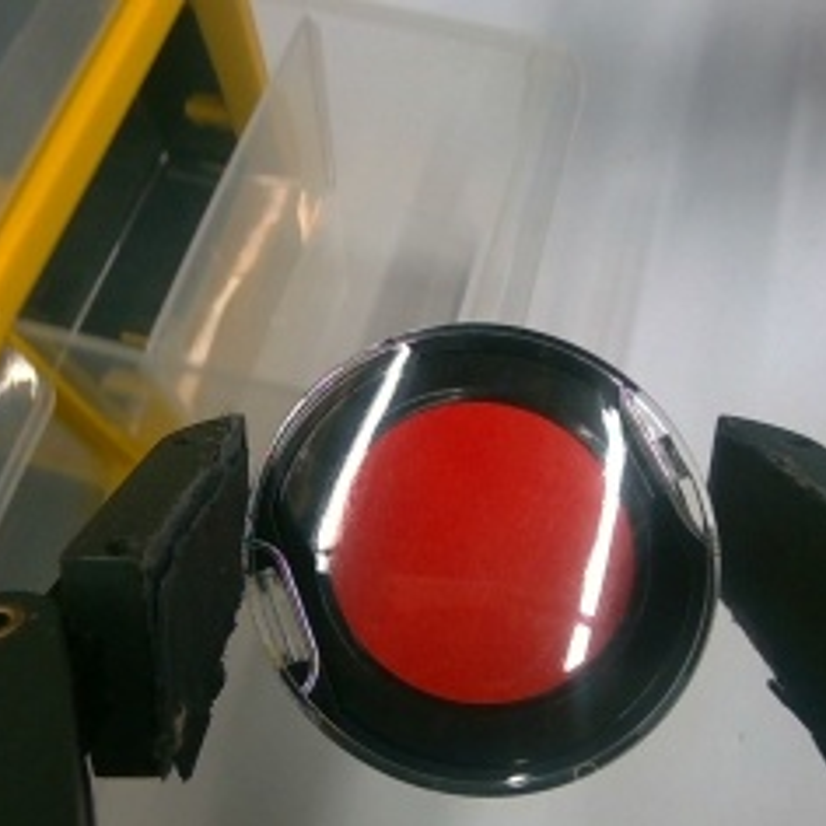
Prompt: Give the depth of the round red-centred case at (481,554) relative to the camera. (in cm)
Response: 8.8 cm

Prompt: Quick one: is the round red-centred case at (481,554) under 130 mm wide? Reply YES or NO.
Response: YES

